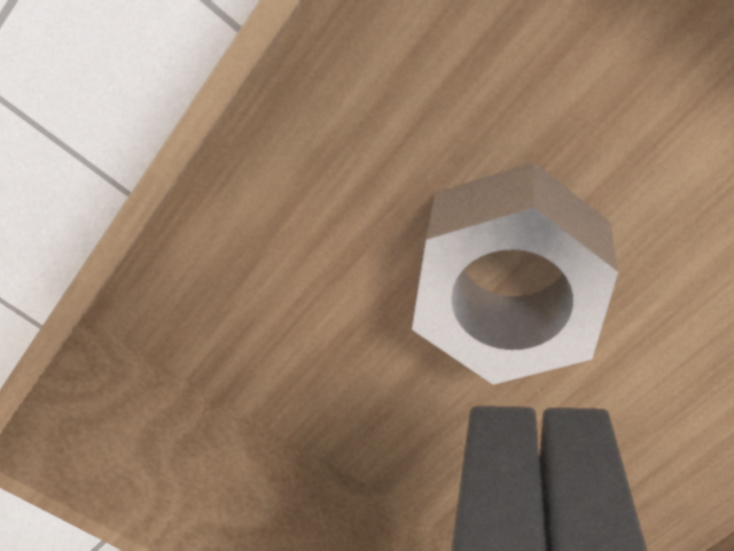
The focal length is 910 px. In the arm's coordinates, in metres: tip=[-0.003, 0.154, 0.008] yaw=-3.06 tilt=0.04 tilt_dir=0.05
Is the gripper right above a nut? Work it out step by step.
Nut: at (515, 321)
Where the gripper would land: (534, 286)
Error right in the picture ≈ -0.003 m
Error up in the picture ≈ -0.002 m
Picture right, in the arm's axes = (cos(yaw), sin(yaw)) = (cos(-3.06), sin(-3.06)) = (-0.997, -0.082)
Picture up, in the arm's axes = (-sin(yaw), cos(yaw)) = (0.082, -0.997)
Move = error right · picture right + error up · picture up = -0.003 · (-0.997, -0.082) + (-0.002) · (0.082, -0.997) = (0.003, 0.002) m
Goal = tip + move = (-0.003, 0.154) + (0.003, 0.002) = (0.000, 0.156) m
Distance to move = √(0.003² + 0.002²) = 0.004 m
Lined up (within 0.02 m)? 0.004 < 0.02, so yes
